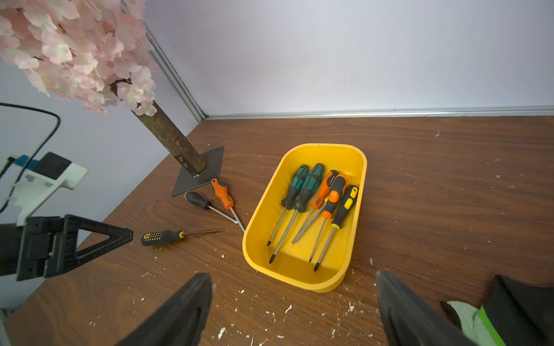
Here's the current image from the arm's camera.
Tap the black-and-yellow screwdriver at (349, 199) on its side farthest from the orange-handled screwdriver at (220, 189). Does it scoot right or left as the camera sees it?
left
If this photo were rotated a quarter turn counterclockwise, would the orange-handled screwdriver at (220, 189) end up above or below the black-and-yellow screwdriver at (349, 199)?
below
